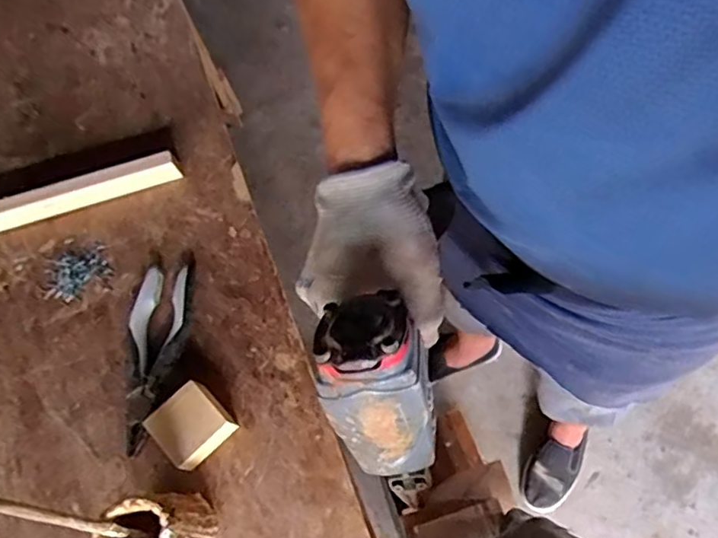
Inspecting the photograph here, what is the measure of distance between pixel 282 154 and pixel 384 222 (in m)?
1.15

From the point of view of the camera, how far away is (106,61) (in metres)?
0.79

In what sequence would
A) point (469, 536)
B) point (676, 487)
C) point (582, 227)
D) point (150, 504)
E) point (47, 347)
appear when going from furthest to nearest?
point (676, 487), point (47, 347), point (150, 504), point (469, 536), point (582, 227)

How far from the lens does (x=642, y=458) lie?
1161mm

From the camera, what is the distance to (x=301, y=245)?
1.45 m

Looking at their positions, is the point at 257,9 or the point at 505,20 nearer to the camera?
the point at 505,20

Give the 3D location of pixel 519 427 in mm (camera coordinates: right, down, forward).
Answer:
(344, 337, 1224)

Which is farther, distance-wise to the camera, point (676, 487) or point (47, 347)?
point (676, 487)

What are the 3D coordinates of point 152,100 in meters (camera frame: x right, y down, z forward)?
(-0.240, -0.201, 0.761)

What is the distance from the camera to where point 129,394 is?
2.015 ft

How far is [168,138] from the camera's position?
0.72m

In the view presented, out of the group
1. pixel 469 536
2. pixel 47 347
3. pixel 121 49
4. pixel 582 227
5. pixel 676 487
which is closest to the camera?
pixel 582 227

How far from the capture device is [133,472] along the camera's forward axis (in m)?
0.61

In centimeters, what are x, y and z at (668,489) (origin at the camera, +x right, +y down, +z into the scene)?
(63.8, 45.4, 113.9)

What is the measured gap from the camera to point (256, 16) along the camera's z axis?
5.426 feet

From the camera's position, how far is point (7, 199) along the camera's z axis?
0.69 m

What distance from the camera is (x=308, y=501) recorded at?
1.867 ft

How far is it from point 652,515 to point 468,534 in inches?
38.09

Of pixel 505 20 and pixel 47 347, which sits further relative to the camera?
pixel 47 347

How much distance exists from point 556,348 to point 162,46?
60.5cm

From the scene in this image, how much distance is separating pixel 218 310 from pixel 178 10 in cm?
40.6

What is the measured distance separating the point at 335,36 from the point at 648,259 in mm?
248

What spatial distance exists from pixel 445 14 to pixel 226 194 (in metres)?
0.45
